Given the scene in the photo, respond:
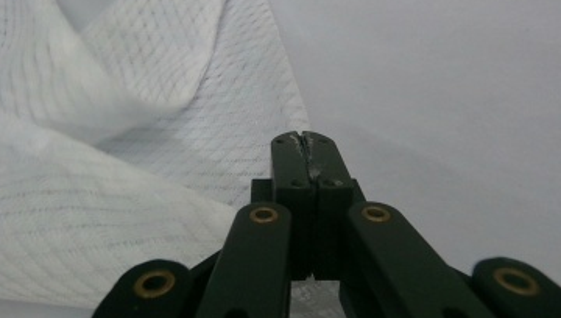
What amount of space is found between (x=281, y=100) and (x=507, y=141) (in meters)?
0.09

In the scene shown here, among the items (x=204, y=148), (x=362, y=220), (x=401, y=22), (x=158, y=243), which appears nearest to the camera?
(x=362, y=220)

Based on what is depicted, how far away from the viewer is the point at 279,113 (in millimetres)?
131

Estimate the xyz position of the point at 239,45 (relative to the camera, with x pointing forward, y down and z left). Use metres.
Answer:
(0.162, -0.055, 0.020)

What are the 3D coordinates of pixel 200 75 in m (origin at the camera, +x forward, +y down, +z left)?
(0.157, -0.039, 0.037)

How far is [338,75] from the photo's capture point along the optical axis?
0.506 ft

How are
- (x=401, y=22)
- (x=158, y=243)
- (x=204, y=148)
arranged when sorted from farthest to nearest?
1. (x=401, y=22)
2. (x=204, y=148)
3. (x=158, y=243)

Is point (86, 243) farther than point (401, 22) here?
No

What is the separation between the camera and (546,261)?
0.11 m

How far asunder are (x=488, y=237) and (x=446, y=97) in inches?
2.28

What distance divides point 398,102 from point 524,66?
54 millimetres

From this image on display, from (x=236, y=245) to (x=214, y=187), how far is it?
0.06m

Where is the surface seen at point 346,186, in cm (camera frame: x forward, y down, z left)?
(7.8, 0.6, -1.5)

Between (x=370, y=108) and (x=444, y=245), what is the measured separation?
61mm

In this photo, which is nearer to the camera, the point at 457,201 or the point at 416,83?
the point at 457,201

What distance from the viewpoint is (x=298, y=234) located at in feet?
0.26

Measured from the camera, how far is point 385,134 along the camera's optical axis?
139 mm

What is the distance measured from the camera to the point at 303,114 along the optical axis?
0.455 feet

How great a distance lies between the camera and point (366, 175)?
0.13 m

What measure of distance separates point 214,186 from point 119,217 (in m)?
0.03

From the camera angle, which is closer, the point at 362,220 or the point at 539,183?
the point at 362,220

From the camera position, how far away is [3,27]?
186mm

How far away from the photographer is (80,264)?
0.11 meters
